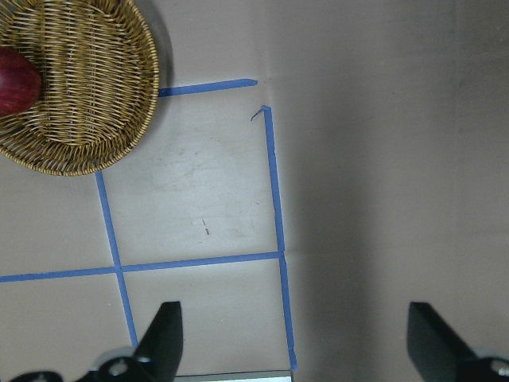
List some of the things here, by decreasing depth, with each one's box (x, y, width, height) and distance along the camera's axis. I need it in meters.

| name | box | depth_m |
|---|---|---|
| wicker basket | [0, 0, 159, 176] | 0.459 |
| red apple | [0, 47, 41, 69] | 0.417 |

